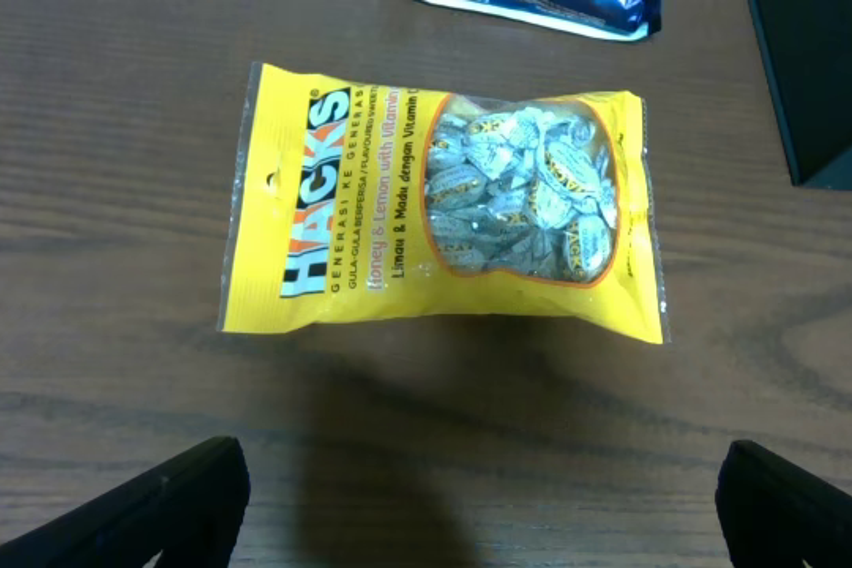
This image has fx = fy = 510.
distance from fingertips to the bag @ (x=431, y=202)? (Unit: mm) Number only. 112
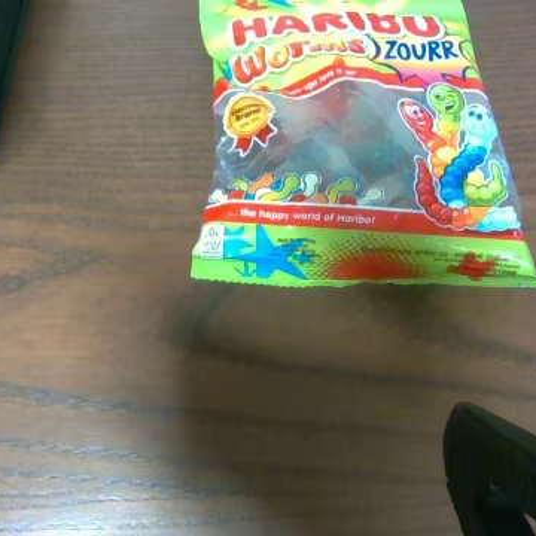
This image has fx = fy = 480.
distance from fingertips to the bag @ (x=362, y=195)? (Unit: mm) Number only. 136
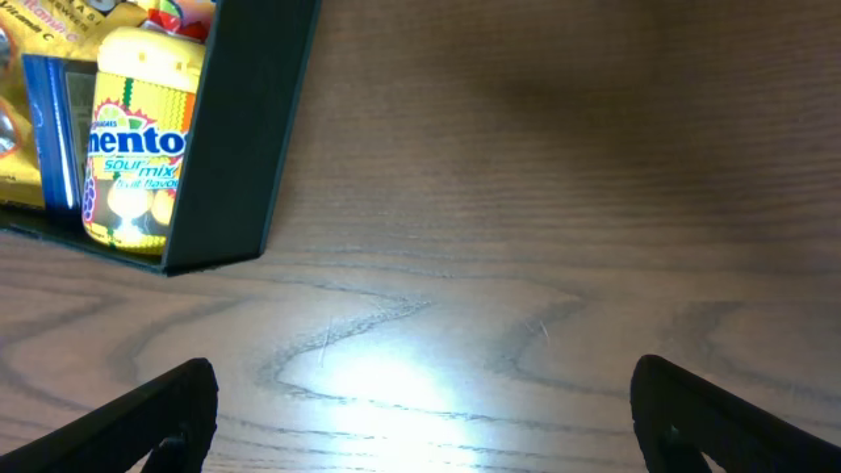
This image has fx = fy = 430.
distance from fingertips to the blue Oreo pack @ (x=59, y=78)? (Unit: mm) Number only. 216
